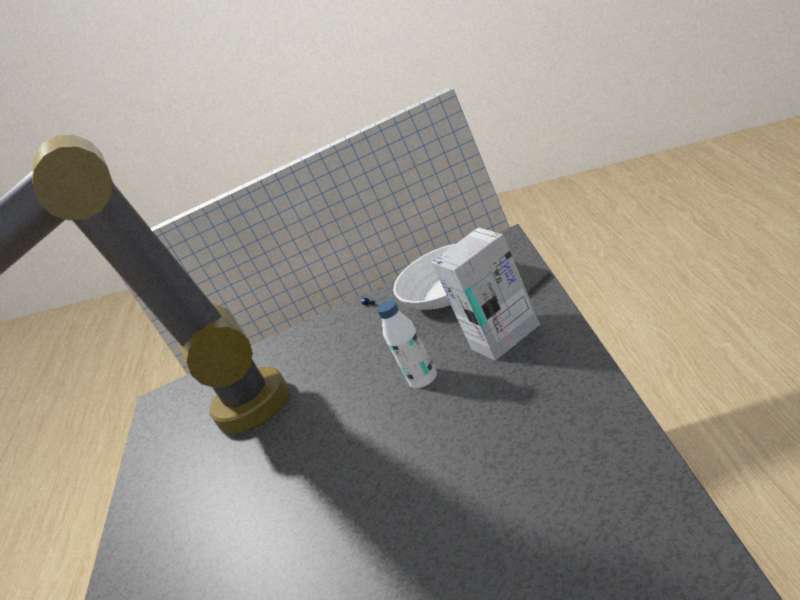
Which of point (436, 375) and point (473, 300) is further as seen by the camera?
point (436, 375)

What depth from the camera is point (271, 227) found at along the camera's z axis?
184.7cm

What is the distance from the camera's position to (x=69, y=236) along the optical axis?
4862mm

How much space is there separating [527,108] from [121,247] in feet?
8.98

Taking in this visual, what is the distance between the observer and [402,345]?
1.23 m

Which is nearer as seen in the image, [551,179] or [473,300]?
[473,300]

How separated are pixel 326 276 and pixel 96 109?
2891mm

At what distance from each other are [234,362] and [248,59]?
286.6 cm

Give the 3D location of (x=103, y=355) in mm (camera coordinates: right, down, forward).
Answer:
(-1534, 287, 4303)

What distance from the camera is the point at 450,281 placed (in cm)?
120.3

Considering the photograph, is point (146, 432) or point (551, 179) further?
point (551, 179)

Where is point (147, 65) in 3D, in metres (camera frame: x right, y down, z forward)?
(-1.228, -1.140, 4.044)

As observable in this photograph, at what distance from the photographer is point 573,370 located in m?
1.15

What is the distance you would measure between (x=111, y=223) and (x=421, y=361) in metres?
0.49

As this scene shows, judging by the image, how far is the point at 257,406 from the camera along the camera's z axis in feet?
4.45

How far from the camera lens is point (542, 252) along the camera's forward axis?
10.874 feet

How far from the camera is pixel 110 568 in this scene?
1216mm
